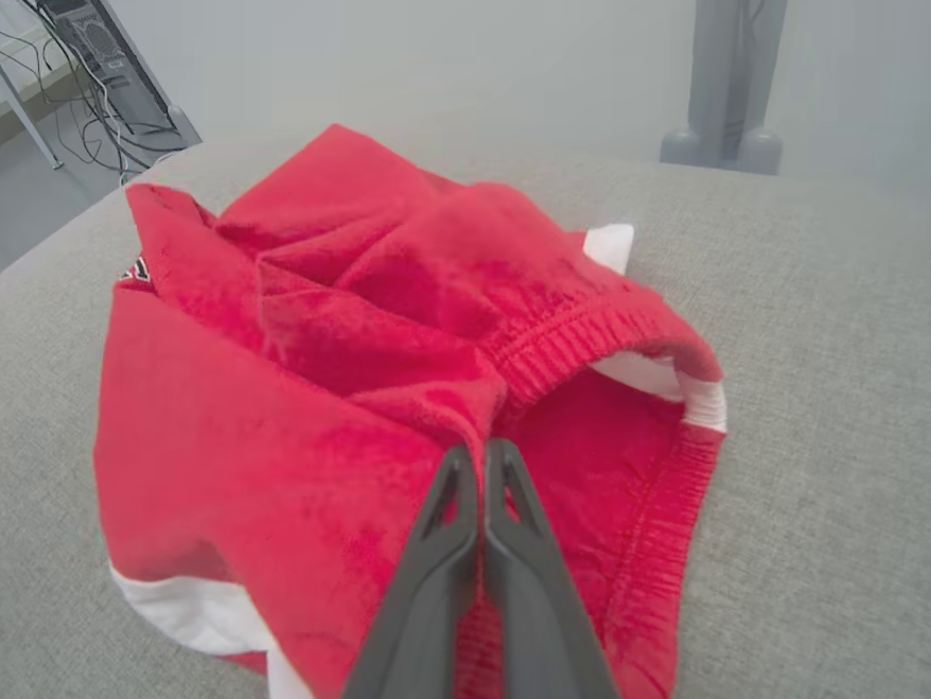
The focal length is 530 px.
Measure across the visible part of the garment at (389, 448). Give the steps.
True size ≈ 18.4 cm
Edge pixels: (100, 406), (702, 495)
Apparent size = √((702 − 100)² + (495 − 406)²) = 609 px
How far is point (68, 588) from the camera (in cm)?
19.6
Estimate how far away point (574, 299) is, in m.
0.129
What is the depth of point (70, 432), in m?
0.249
